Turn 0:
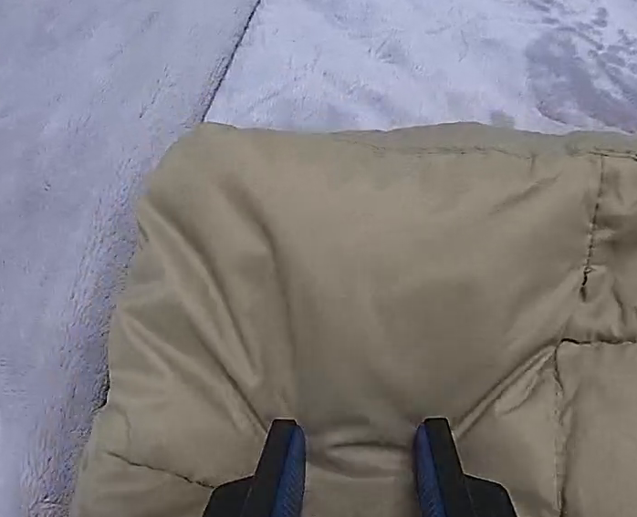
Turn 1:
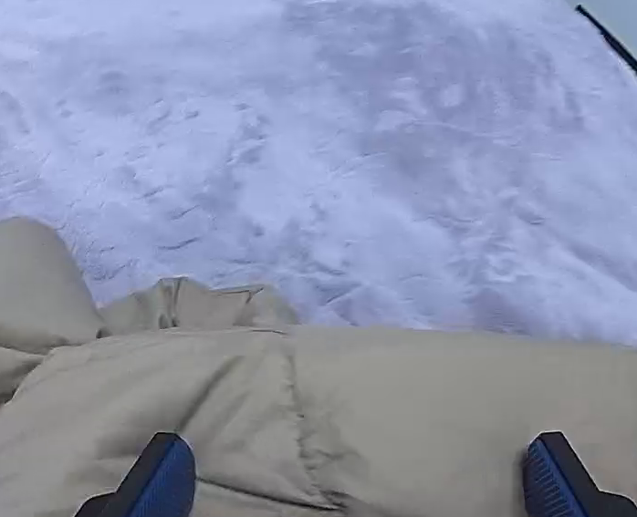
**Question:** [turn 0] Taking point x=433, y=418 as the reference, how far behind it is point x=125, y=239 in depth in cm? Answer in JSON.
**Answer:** {"result_cm": 5}

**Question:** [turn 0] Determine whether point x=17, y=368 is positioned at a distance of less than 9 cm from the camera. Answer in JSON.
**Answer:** {"result": false}

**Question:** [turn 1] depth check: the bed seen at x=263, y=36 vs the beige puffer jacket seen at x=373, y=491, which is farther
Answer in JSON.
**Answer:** {"result": "bed"}

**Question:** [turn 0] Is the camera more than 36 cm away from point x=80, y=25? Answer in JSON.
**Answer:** {"result": false}

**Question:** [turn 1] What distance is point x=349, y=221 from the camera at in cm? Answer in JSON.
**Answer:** {"result_cm": 33}

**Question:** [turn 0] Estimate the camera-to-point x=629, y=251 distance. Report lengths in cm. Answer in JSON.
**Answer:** {"result_cm": 10}

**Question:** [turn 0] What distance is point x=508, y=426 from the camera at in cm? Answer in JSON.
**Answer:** {"result_cm": 10}

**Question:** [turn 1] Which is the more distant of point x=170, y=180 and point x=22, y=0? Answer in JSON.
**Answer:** {"result": "point x=22, y=0"}

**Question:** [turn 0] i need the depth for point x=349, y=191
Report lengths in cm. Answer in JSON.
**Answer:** {"result_cm": 11}

